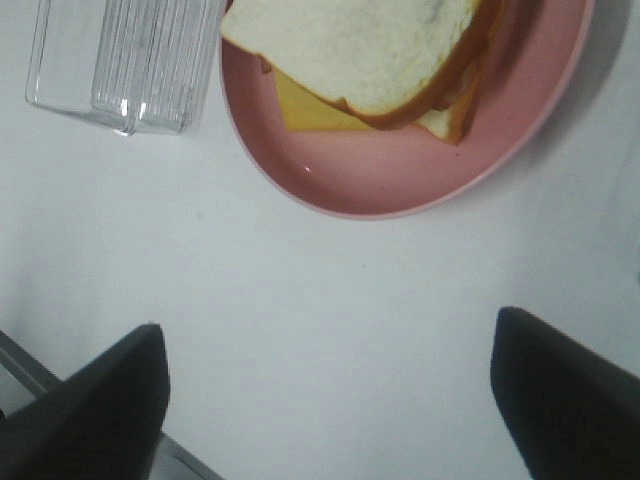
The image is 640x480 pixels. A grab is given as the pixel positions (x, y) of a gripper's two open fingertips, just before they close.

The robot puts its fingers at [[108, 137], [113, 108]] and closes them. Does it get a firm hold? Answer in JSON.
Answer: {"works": true}

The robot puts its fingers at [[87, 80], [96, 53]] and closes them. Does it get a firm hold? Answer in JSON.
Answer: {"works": false, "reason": "misses"}

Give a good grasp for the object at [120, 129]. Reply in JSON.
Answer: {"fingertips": [[107, 139], [112, 106]]}

